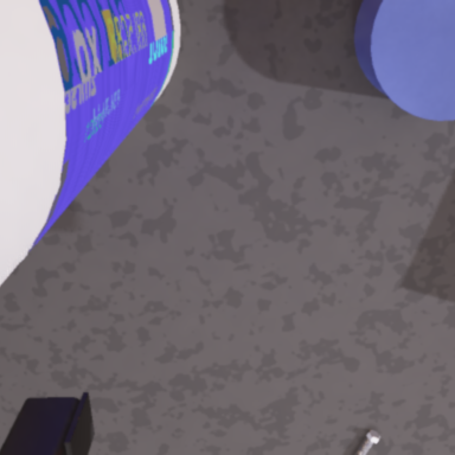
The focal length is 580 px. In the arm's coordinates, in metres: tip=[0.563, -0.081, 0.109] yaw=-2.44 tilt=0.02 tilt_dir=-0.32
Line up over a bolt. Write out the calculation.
Bolt: at (369, 442)
Where the gripper would land: (275, 255)
Gap right in the picture ~ 0.040 m
Gap up in the picture ~ -0.083 m
Picture right, in the arm's axes = (cos(yaw), sin(yaw)) = (cos(-2.44), sin(-2.44)) = (-0.764, -0.645)
Picture up, in the arm's axes = (-sin(yaw), cos(yaw)) = (0.645, -0.764)
Move = gap right * picture right + gap up * picture up = 0.040 * (-0.764, -0.645) + (-0.083) * (0.645, -0.764) = (-0.084, 0.038) m
Goal = tip + move = (0.563, -0.081) + (-0.084, 0.038) = (0.479, -0.043) m
Length of the move = sqrt((-0.084)**2 + 0.038**2) = 0.092 m
Lined up to begin with (within 0.02 m)? 0.092 >= 0.02, so no
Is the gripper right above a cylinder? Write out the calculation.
Cylinder: at (444, 52)
Where the gripper would land: (275, 255)
Gap right in the picture ~ 0.044 m
Gap up in the picture ~ 0.073 m
Picture right, in the arm's axes = (cos(yaw), sin(yaw)) = (cos(-2.44), sin(-2.44)) = (-0.764, -0.645)
Picture up, in the arm's axes = (-sin(yaw), cos(yaw)) = (0.645, -0.764)
Move = gap right * picture right + gap up * picture up = 0.044 * (-0.764, -0.645) + 0.073 * (0.645, -0.764) = (0.013, -0.084) m
Goal = tip + move = (0.563, -0.081) + (0.013, -0.084) = (0.576, -0.165) m
Length of the move = sqrt(0.013**2 + (-0.084)**2) = 0.085 m
Lined up (within 0.02 m)? 0.085 >= 0.02, so no
